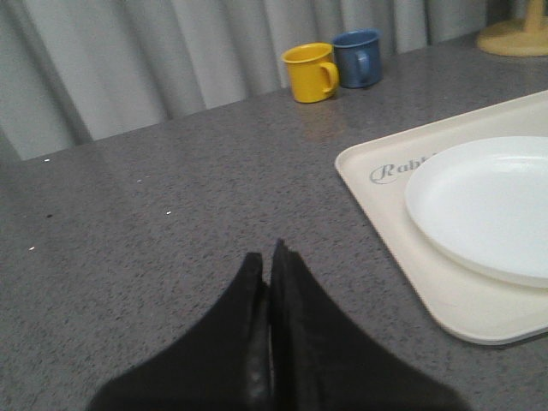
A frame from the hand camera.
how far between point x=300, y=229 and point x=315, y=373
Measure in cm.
33.3 centimetres.
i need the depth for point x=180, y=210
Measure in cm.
47.1 centimetres.
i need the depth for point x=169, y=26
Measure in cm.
64.9 centimetres.
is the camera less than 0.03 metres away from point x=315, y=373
No.
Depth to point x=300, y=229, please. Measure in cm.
39.5 centimetres.
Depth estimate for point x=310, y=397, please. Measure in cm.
6.3 centimetres.
